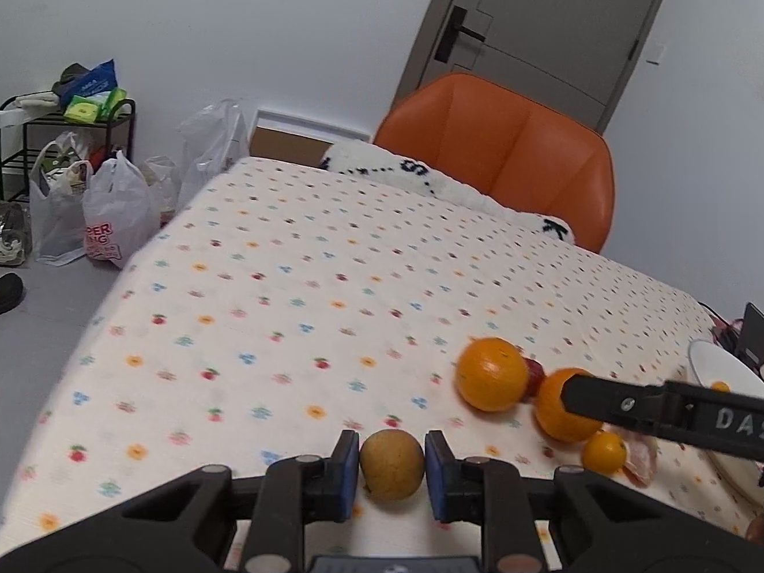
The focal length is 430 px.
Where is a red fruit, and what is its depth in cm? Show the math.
Pixel: (537, 373)
Edges: (533, 395), (535, 359)
Size in the image = √((535 - 533)² + (395 - 359)²) = 36 px
True size ≈ 2.1 cm
Distance = focal length × true size / size in the image = 430 × 2.1 / 36 = 25.1 cm
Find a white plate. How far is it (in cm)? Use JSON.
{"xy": [710, 363], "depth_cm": 33.9}
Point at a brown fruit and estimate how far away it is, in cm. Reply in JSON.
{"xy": [390, 454], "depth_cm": 14.8}
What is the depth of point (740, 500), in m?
0.24
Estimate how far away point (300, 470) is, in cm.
9.9
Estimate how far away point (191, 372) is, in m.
0.18
